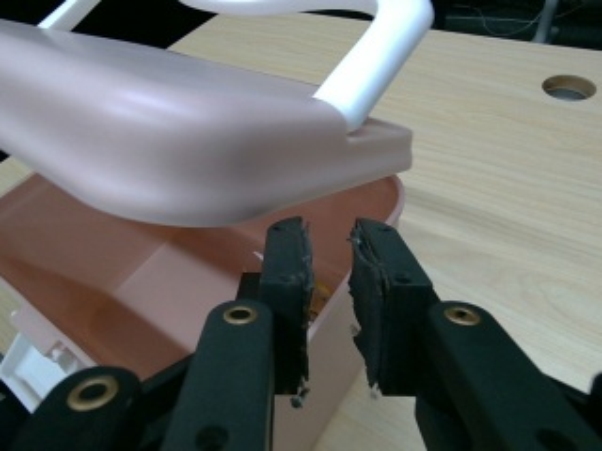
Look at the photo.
Question: In terms of distance from the camera, by what margin does the spot at (72, 222) exceed the handle located at (375, 57) in centimetres? A rough figure will do. Don't use digits.
Answer: Sixteen centimetres.

Question: In terms of distance from the camera, by what margin does the spot at (332, 68) exceed the spot at (17, 294) in centimetres? A rough figure will do. Don't use digits.
Answer: Thirty-three centimetres.

Question: In terms of distance from the camera, by what margin does the spot at (230, 273) exceed the spot at (565, 354) in centimetres? A rough figure will do. Don't use digits.
Answer: Eight centimetres.

Question: Along the viewing direction, how far away is the spot at (416, 203) in centimetres? A rough figure will do. Don't use digits.
Answer: Thirty-six centimetres.

